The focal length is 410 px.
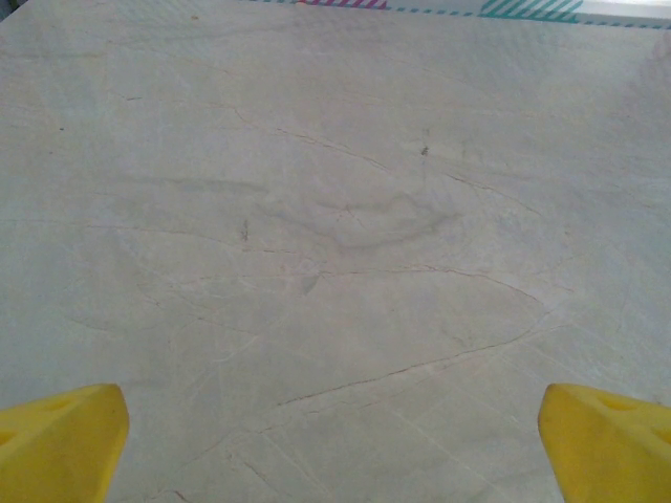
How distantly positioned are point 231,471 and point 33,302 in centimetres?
11.0

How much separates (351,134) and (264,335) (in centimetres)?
13.8

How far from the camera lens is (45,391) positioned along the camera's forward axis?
14.7 cm

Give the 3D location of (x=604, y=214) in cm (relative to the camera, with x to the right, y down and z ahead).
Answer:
(14.4, -2.0, 21.3)

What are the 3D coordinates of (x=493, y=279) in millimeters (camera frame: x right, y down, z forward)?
(74, 12, 185)

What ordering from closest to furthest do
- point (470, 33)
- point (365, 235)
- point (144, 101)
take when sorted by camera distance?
point (365, 235)
point (144, 101)
point (470, 33)

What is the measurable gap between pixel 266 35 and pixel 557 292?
282 millimetres

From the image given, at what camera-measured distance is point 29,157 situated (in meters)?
0.224

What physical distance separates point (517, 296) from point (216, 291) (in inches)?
5.13

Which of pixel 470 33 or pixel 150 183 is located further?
pixel 470 33

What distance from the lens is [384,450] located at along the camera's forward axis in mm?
139

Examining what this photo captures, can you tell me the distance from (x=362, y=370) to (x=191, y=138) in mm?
166

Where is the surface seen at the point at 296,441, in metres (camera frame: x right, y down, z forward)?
(-0.011, 0.064, 0.139)

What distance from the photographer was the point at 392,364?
15.8 cm

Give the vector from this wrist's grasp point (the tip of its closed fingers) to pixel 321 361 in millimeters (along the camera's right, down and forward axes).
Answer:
(-4, 6, 65)

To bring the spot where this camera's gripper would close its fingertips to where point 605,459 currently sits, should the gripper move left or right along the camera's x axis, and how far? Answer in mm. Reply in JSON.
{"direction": "right", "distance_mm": 49}

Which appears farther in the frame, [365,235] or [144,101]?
[144,101]

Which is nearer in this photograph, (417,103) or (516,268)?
(516,268)

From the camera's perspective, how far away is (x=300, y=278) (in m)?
0.181

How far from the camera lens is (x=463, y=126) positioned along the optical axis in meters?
0.257

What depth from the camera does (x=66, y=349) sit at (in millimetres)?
156

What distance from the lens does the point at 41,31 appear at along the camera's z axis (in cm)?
31.3

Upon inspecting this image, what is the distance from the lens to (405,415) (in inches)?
5.76

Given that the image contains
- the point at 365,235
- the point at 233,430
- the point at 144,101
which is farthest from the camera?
the point at 144,101

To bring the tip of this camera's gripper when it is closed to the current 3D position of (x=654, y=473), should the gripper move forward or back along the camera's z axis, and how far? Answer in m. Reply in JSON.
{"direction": "back", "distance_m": 0.030}

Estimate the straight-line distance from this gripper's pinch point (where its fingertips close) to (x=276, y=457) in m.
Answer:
0.057

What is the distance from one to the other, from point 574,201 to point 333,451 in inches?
7.03
